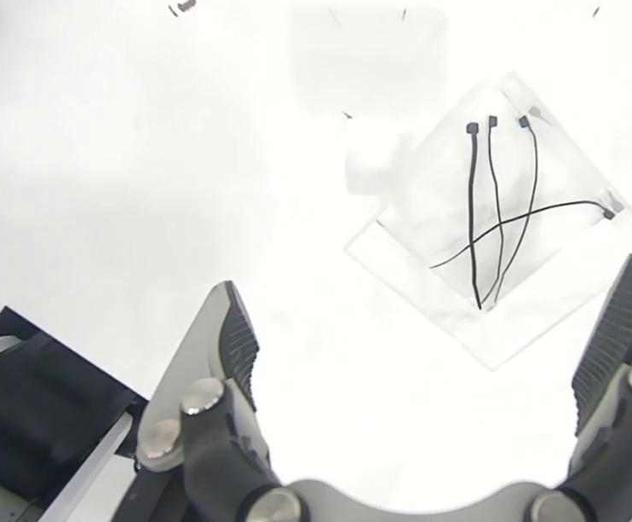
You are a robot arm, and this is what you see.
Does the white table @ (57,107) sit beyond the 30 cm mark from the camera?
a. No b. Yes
a.
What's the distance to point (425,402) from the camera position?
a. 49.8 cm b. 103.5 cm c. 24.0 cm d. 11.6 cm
c.
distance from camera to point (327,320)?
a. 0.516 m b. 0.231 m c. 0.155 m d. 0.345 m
b.
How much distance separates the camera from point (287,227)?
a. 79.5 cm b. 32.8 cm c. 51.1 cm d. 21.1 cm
d.
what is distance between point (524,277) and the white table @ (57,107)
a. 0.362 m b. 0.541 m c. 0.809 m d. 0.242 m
d.
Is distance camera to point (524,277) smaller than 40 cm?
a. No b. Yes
b.
